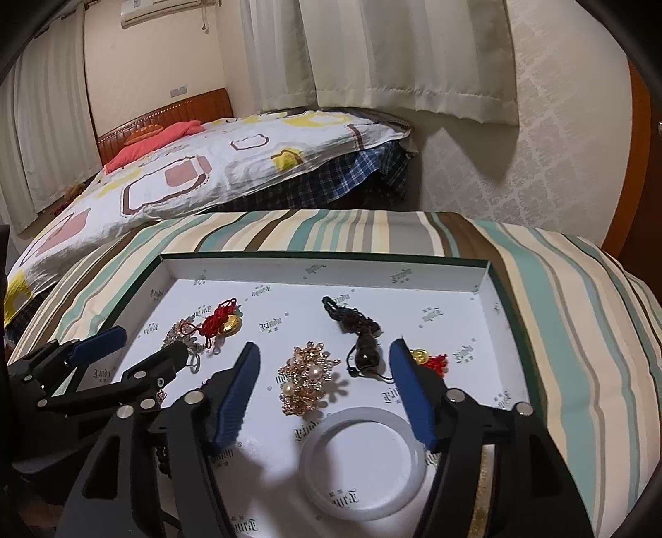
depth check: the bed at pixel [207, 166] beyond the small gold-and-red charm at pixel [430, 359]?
Yes.
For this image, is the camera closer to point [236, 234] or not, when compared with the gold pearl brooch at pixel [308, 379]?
No.
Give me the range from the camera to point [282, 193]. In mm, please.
655mm.
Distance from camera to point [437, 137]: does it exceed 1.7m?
No.
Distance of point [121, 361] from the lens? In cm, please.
17.6cm.
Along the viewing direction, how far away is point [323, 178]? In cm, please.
69.7cm.
